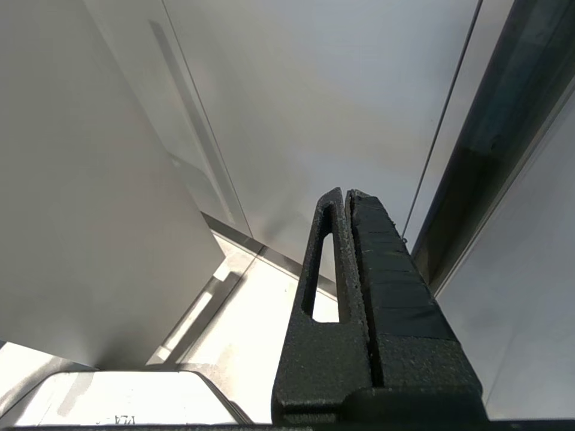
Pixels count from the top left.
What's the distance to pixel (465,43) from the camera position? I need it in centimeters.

~26.2 cm

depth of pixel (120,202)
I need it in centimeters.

~52.4 cm

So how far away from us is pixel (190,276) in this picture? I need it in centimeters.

~78.1 cm

